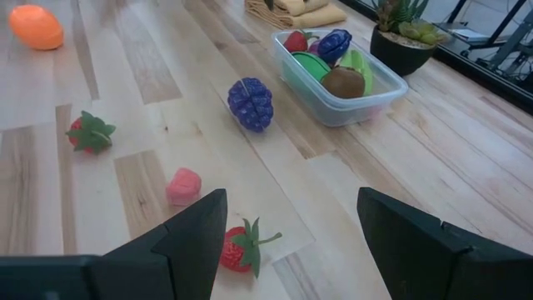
**Question:** To carry the strawberry located at column 89, row 132 over to the round brown toy fruit located at column 343, row 82, should the arm head toward the left side of the frame?
**Answer:** No

**Question:** If the camera were pointing due north, would the orange ball be west or east of the purple fruit located at column 251, row 95?
**Answer:** West

**Question:** Splitting the image with a vertical line between the round brown toy fruit located at column 343, row 82 and the strawberry located at column 89, row 132, is the round brown toy fruit located at column 343, row 82 in the right or left part?
**Answer:** Right

**Question:** Reading this image like a line of English text, which would you reach first, the orange ball or the purple fruit located at column 251, row 95?
**Answer:** The orange ball

